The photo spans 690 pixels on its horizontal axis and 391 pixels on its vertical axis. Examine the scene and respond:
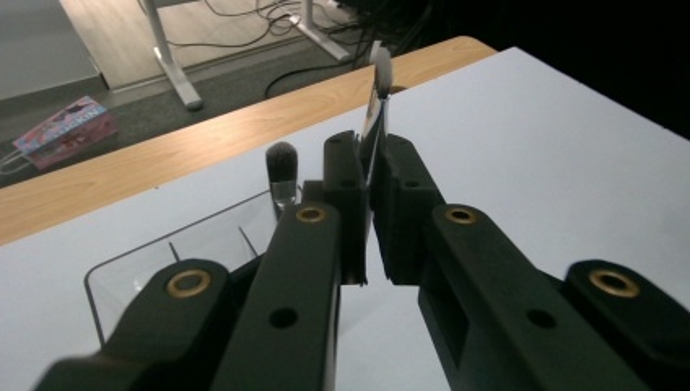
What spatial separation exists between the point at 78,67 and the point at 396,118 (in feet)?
4.97

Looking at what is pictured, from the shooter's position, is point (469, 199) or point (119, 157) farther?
point (119, 157)

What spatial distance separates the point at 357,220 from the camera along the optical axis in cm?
9.0

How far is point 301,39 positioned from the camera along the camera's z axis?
1.92 meters

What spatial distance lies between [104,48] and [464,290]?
213.6cm

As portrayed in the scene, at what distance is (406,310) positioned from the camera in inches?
11.38

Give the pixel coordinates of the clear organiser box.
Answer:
(148,263)

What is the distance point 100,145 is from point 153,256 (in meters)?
1.33

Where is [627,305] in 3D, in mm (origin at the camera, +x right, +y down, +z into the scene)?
(46, 18, 57)

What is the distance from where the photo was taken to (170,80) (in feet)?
5.09

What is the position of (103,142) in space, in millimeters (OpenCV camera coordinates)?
(-882, -194, 1279)

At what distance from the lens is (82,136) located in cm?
121.9

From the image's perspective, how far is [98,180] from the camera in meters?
0.38

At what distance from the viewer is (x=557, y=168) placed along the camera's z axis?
0.41 meters

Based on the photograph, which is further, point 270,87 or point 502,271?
point 270,87

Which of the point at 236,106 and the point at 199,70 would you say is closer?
the point at 236,106

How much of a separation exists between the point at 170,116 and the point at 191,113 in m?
0.08

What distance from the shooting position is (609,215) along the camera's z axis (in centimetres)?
37.3
